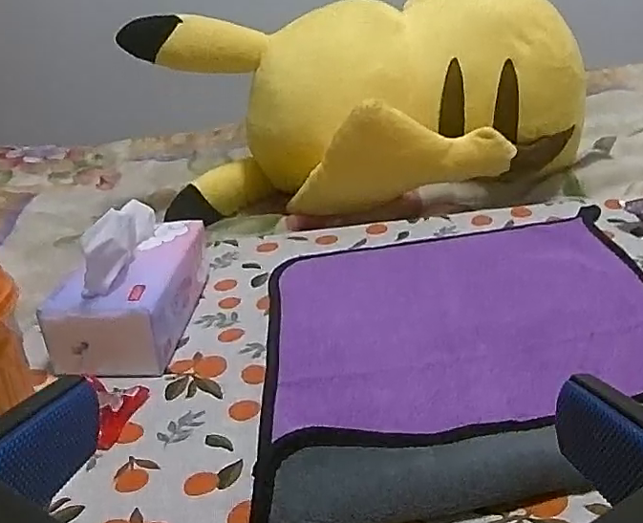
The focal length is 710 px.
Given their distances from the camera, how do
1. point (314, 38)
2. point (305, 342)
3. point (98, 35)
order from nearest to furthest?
1. point (305, 342)
2. point (314, 38)
3. point (98, 35)

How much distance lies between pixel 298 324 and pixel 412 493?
0.697 feet

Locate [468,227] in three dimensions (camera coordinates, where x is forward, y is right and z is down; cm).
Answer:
(66.1, 13.8, -3.2)

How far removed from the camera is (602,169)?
2.596 feet

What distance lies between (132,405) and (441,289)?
9.88 inches

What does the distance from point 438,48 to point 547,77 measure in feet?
0.404

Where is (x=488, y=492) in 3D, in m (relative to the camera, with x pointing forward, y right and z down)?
(0.341, 0.084, 0.118)

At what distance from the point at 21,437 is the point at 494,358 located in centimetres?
38.7

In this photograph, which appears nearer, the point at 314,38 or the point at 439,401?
the point at 439,401

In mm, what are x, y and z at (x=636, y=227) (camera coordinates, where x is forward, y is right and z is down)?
(614, 291, -29)

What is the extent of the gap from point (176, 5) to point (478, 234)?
1.348 metres

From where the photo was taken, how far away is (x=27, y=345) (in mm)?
546

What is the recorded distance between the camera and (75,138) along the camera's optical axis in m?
1.860

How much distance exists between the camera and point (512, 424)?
38.2 centimetres

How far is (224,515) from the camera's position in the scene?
0.365 meters

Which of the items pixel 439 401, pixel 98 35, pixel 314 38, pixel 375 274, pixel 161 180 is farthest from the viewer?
pixel 98 35

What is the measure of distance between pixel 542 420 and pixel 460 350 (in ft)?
0.324

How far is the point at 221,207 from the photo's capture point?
2.641ft

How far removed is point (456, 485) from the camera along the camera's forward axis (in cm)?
34.4

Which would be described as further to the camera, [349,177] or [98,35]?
[98,35]

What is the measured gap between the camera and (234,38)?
74.6cm

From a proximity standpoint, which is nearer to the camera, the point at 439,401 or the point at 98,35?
the point at 439,401

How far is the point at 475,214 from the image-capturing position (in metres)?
0.684
